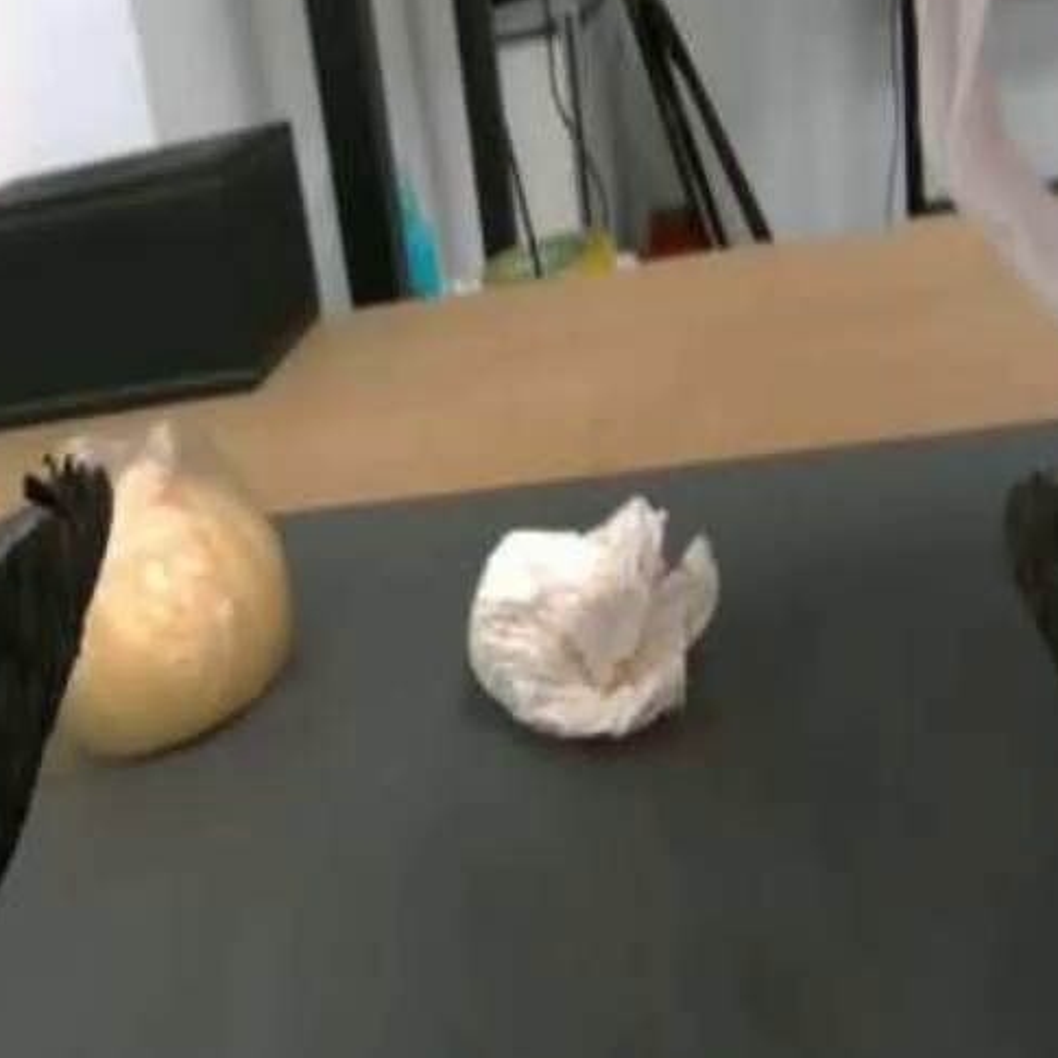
The physical width of the white tissue at (581, 622) comes out to 5.6cm.
The distance between the lens and the white tissue at (581, 622) is 26.5cm.
